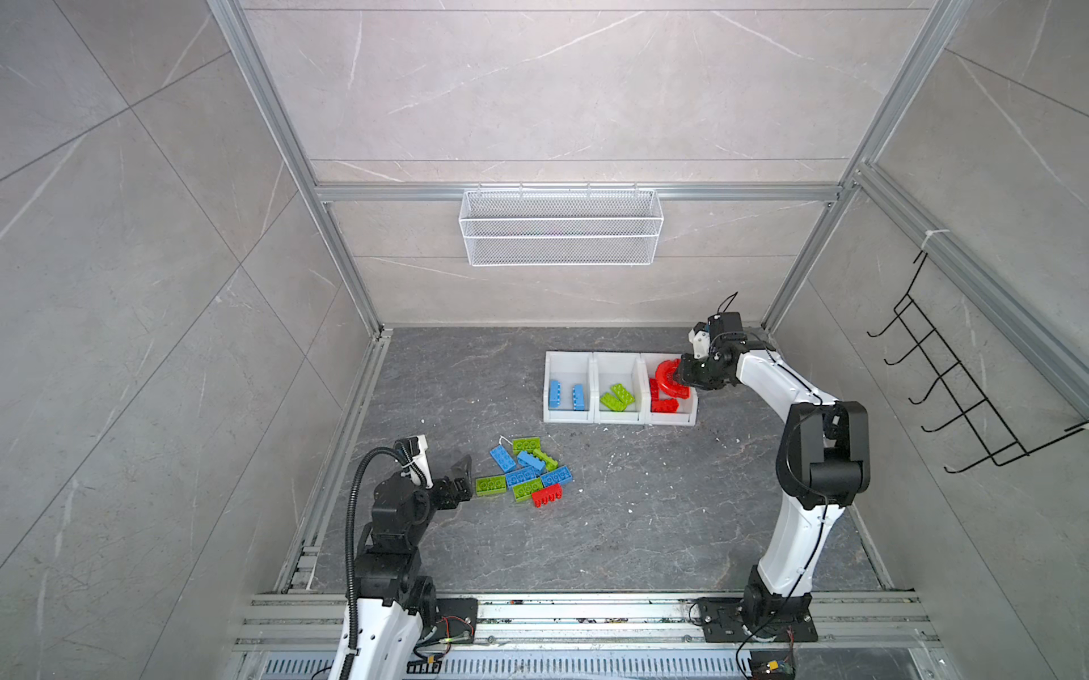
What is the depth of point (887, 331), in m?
0.825
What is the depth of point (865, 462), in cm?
53.4
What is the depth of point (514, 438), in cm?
100.5
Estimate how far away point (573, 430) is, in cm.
100.6
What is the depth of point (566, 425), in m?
1.016
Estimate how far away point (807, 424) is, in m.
0.530
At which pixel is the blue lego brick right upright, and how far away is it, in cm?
(555, 386), 105.1 cm
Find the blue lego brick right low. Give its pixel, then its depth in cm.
(579, 398), 103.1 cm
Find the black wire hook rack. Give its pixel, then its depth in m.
(948, 370), 0.688 m
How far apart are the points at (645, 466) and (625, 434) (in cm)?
8.9
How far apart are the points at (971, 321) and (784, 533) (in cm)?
47.7
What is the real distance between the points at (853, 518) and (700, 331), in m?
0.542
